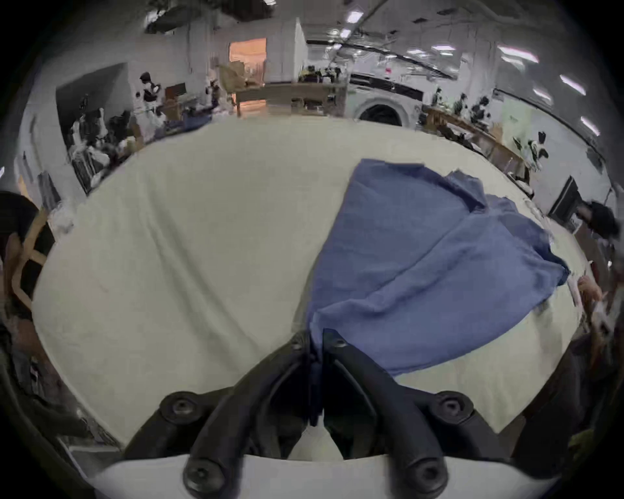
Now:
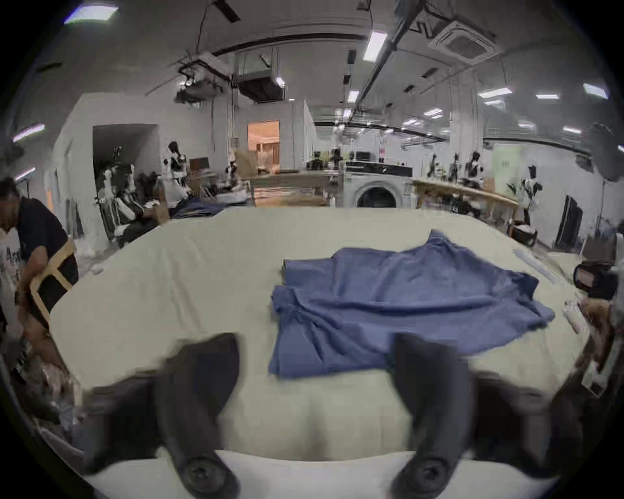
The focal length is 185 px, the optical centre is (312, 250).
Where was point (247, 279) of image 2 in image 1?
[249, 189]
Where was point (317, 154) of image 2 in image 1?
[311, 68]
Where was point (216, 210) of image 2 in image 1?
[198, 125]
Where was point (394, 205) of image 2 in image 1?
[400, 125]
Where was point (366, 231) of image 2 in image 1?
[383, 143]
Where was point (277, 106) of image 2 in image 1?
[265, 24]
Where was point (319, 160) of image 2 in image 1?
[313, 75]
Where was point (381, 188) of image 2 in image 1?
[386, 107]
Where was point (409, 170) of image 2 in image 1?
[420, 93]
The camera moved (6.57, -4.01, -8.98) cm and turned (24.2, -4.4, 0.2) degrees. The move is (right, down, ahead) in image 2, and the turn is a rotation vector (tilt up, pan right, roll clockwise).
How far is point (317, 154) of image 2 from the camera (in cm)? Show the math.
Same point in image 1: (311, 68)
Lens distortion: too large to triangulate
Depth by eye ≈ 259.7 cm
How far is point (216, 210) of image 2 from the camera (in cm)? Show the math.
Same point in image 1: (198, 125)
Lens distortion: too large to triangulate
Depth by eye ≈ 90.3 cm
